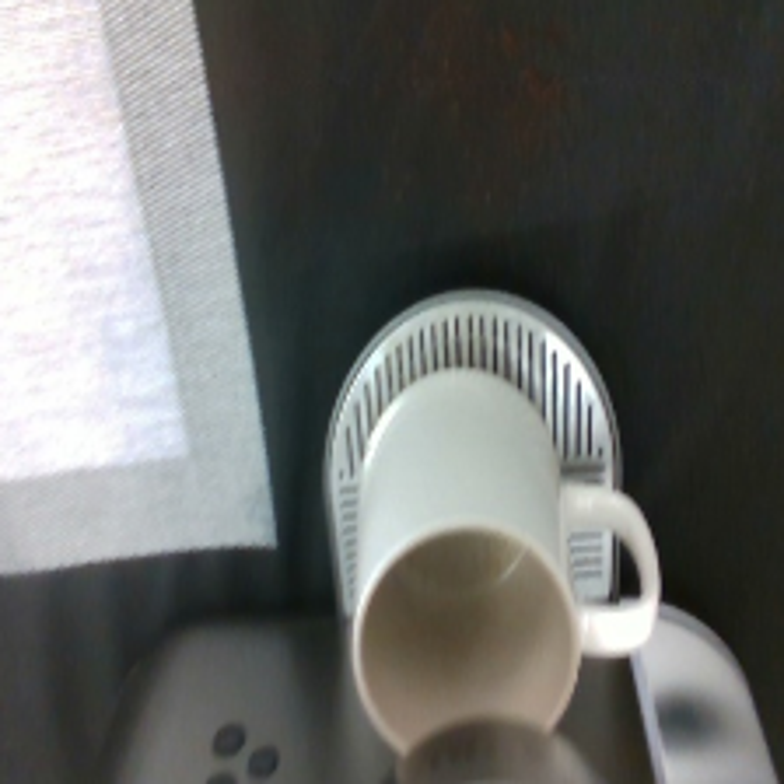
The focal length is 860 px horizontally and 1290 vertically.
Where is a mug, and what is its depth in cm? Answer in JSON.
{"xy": [467, 607], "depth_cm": 43.9}
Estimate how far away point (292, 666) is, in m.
0.452
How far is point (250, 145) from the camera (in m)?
0.404
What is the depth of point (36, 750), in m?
0.541
